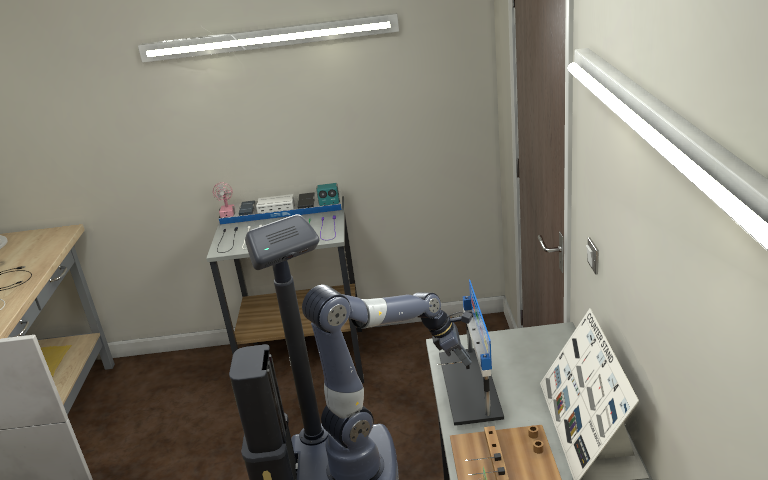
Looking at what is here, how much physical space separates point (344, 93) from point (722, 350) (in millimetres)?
2455

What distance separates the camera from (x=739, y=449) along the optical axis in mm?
1378

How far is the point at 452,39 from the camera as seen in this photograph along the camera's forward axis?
3.42 m

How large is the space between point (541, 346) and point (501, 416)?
1.279 feet

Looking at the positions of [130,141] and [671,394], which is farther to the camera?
[130,141]

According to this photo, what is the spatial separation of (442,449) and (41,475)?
1.43 m

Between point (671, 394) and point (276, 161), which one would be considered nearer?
point (671, 394)

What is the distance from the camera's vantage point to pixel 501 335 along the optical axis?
2523 millimetres

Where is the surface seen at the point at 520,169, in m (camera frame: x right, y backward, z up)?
(0.603, -3.208, 0.311)

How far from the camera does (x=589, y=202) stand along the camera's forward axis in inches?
86.06

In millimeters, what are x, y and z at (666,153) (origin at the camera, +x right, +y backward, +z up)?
(539, -1386, 165)

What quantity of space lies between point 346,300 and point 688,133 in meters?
0.86

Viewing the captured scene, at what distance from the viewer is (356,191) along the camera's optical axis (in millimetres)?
3750

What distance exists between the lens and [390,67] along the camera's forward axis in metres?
3.47

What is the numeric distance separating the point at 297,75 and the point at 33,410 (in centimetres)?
187.4

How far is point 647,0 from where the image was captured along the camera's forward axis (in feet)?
5.13

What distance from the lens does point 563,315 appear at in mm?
2714

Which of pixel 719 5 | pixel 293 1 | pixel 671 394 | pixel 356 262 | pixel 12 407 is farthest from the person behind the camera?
pixel 356 262

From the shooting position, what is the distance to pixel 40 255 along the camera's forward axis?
344.0 centimetres

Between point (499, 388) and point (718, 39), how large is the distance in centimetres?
131.4

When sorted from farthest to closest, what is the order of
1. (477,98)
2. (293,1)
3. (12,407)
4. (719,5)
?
(477,98) → (293,1) → (12,407) → (719,5)

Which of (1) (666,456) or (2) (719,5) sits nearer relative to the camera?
(2) (719,5)

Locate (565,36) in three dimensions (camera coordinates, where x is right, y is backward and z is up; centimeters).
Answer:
(54.8, -219.1, 61.4)
